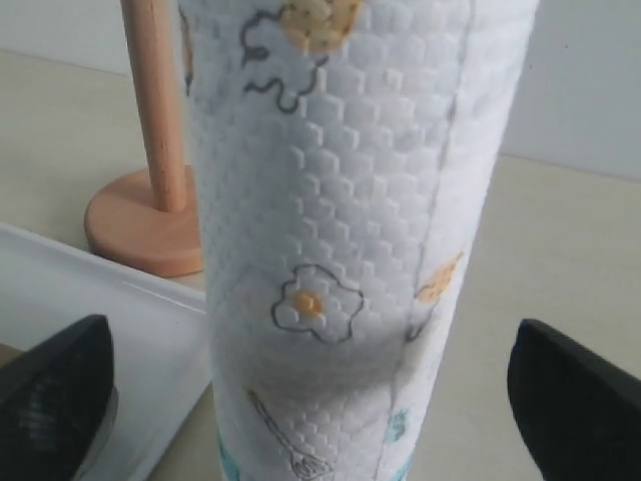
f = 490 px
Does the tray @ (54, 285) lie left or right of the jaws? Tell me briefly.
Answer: Left, as far as I can tell.
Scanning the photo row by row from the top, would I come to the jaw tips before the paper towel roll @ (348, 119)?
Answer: No.
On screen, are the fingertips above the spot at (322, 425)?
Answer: Yes.
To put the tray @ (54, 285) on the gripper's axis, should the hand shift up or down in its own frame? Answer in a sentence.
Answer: The gripper should go down.
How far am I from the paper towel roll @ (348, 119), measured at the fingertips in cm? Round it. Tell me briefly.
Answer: 6 cm away.
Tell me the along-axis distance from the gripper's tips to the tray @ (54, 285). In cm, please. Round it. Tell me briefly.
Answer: About 21 cm.
